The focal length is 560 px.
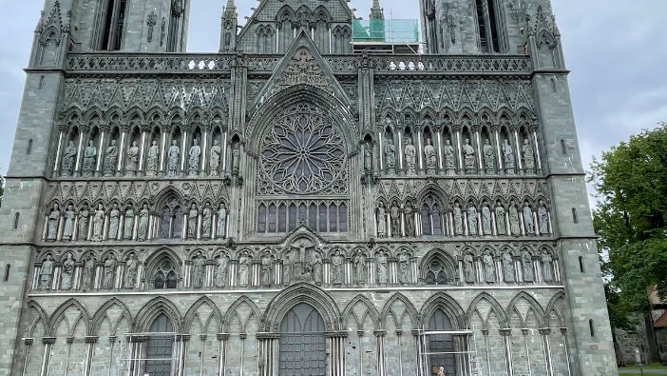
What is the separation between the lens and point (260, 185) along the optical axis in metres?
27.4

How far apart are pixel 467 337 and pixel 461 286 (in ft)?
7.29

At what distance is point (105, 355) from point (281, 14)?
19812 millimetres

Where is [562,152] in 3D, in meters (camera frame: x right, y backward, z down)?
(11.37, -27.61, -1.76)

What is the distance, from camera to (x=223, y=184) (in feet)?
88.5

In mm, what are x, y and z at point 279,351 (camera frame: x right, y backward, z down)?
(-2322, -25065, 7093)

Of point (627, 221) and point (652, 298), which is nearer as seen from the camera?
point (627, 221)

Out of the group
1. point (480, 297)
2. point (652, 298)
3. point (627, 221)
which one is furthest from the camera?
point (652, 298)

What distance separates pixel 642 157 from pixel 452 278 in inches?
695

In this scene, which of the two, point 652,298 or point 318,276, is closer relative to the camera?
point 318,276

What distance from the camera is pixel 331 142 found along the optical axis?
2838 cm

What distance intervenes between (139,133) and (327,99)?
951 centimetres

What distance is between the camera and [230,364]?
2452cm

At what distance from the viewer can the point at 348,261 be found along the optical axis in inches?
1024

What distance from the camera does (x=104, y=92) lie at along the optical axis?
28749 mm

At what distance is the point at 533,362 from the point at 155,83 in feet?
73.7

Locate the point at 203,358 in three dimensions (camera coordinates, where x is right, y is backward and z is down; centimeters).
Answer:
(-550, -2457, 720)

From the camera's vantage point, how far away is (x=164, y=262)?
26.1 metres

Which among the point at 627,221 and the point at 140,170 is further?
the point at 627,221

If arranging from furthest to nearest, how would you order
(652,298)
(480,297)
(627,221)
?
(652,298) > (627,221) > (480,297)

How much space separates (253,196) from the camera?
88.7ft

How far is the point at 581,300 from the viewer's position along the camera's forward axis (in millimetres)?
25197

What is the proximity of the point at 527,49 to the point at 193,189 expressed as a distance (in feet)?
63.2
